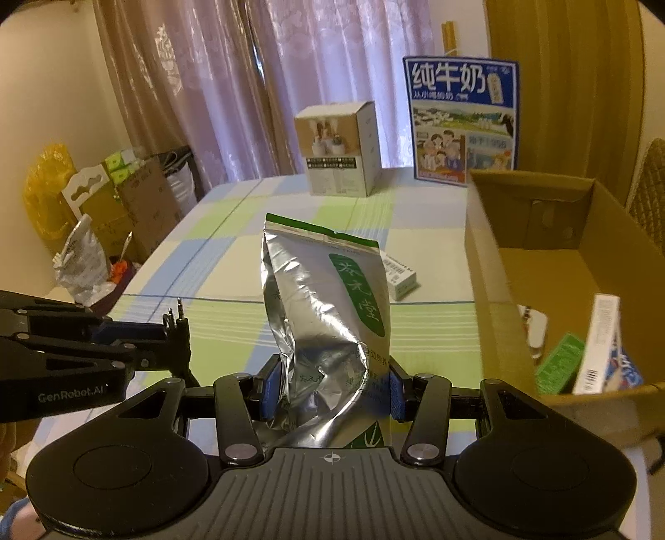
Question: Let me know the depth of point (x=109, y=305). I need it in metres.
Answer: Maybe 0.910 m.

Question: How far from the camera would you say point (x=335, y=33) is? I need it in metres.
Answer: About 1.079 m from the camera.

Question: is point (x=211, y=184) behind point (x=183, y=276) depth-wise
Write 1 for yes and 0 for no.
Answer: 1

